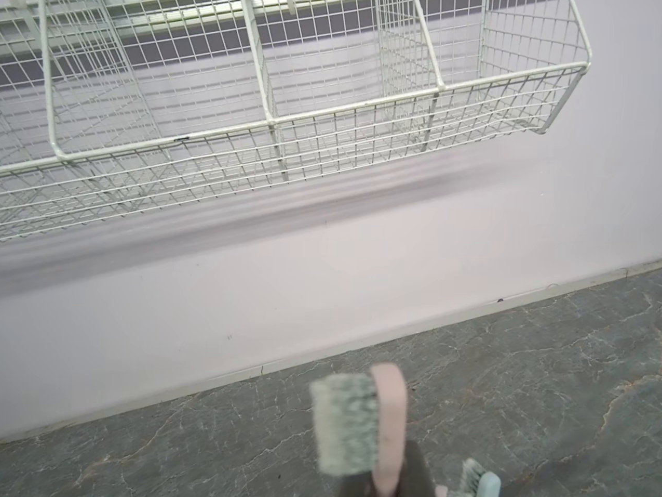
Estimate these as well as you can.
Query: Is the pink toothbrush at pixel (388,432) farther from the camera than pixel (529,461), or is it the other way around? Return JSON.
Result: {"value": "pixel (529,461)"}
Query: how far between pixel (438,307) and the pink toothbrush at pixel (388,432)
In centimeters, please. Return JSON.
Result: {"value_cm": 46}
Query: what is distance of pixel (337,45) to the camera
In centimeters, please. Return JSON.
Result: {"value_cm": 36}
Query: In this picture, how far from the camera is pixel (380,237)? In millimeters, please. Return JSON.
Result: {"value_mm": 454}
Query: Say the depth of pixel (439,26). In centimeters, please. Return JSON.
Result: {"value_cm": 35}
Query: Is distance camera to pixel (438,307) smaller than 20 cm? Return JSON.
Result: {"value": false}
